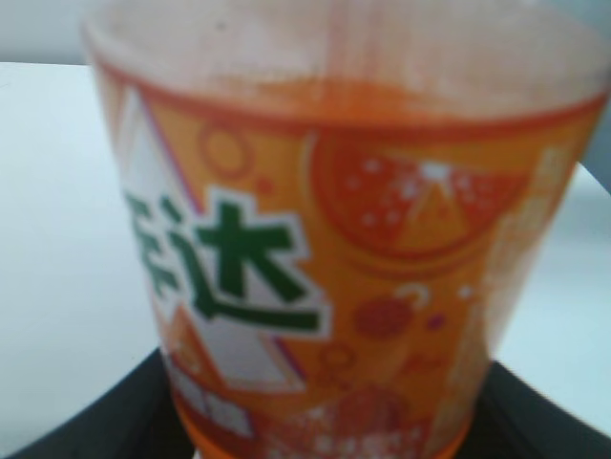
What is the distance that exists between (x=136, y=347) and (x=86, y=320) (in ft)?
0.091

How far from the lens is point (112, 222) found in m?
0.252

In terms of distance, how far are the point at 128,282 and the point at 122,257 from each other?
1.8 centimetres

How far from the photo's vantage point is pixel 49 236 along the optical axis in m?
0.240

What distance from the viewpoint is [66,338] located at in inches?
7.51

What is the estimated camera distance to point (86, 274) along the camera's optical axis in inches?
8.67

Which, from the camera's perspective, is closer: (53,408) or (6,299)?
(53,408)

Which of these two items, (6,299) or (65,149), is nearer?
(6,299)

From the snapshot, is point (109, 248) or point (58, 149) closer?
point (109, 248)

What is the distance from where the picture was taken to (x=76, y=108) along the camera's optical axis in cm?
35.5

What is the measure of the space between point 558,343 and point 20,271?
0.241 m

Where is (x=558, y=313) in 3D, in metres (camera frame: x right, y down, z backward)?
(0.113, 0.044, -0.213)

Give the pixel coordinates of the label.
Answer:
[335, 249]

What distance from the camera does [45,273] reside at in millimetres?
219

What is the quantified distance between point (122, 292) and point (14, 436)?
69 mm

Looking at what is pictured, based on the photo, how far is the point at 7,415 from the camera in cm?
16.4

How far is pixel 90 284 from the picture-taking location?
0.706 ft

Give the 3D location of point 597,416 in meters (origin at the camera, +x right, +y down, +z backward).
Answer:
(0.106, 0.074, -0.172)
